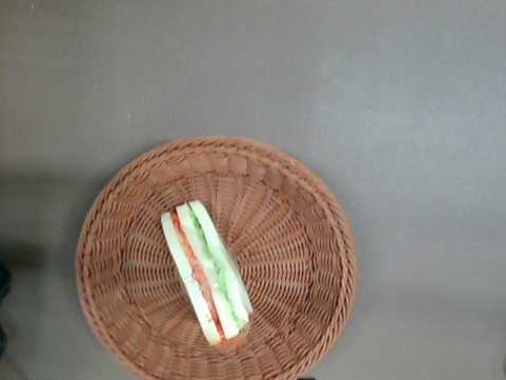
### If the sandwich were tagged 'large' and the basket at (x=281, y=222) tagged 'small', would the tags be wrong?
yes

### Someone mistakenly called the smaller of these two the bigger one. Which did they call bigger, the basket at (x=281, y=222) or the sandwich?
the sandwich

